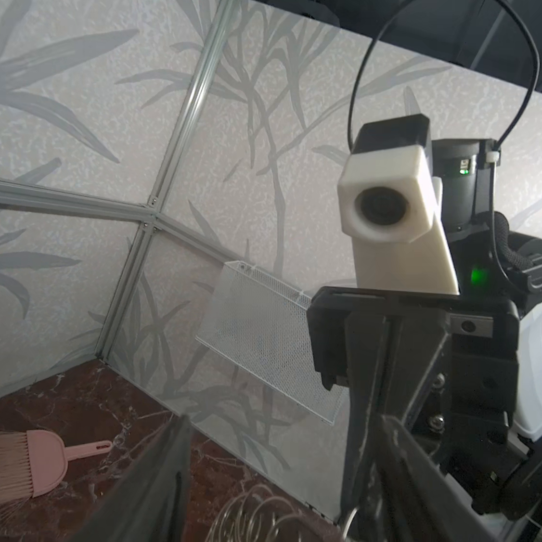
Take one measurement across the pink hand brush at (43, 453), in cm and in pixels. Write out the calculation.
True size ≈ 10.6 cm
Edge pixels: (42, 430), (46, 492)
Apparent size = √((46 − 42)² + (492 − 430)²) = 62 px
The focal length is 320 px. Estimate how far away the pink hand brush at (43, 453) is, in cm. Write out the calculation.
Depth = focal length × true size / apparent size = 320 × 10.6 / 62 = 54.7 cm
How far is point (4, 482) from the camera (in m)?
0.49
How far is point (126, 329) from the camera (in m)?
0.91
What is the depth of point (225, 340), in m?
0.76
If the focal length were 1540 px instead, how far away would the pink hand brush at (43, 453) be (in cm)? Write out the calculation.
Depth = focal length × true size / apparent size = 1540 × 10.6 / 62 = 263.3 cm
